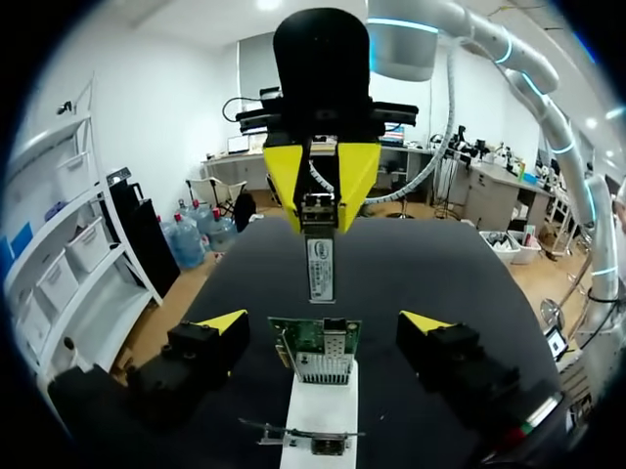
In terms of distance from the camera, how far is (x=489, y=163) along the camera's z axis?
182.4cm

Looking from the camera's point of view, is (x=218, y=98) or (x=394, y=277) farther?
(x=218, y=98)

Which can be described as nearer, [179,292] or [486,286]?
[486,286]

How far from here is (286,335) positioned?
137 mm

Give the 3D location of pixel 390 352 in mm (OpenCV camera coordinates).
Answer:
(95, 158, 243)

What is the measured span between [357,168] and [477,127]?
3377 millimetres

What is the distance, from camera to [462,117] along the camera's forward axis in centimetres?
206.2

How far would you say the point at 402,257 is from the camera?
0.418 meters

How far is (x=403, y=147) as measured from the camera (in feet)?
7.157

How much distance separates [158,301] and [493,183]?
284.0cm

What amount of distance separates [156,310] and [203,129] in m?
2.162

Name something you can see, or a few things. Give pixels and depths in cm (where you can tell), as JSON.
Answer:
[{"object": "metal port cage", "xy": [335, 342], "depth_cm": 13.4}, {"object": "optical module", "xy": [321, 264]}]

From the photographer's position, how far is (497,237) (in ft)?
4.586

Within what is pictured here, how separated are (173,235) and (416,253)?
66.90 inches

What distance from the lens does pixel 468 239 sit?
18.01 inches

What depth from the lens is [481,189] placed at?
1412 millimetres

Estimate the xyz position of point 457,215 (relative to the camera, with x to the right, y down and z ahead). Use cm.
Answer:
(158.0, -27.5, 203.2)

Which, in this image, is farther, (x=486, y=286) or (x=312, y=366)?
(x=486, y=286)
